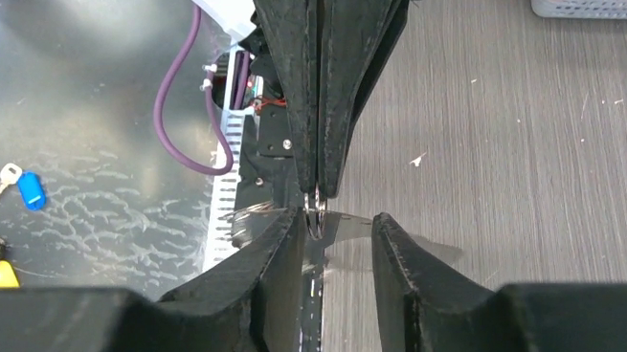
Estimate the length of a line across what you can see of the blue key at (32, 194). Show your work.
True span ≈ 4.7 cm
Edge pixels: (24, 172), (38, 209)
Span in pixels = sqrt((38 - 24)^2 + (209 - 172)^2) = 40 px
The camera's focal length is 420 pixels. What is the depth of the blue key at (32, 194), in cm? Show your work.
Depth = focal length * true span / span in pixels = 420 * 4.7 / 40 = 49.4 cm
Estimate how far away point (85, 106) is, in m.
0.499
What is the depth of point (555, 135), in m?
0.467
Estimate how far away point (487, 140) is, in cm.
46.9
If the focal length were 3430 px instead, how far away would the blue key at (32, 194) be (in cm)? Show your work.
Depth = focal length * true span / span in pixels = 3430 * 4.7 / 40 = 403.0 cm
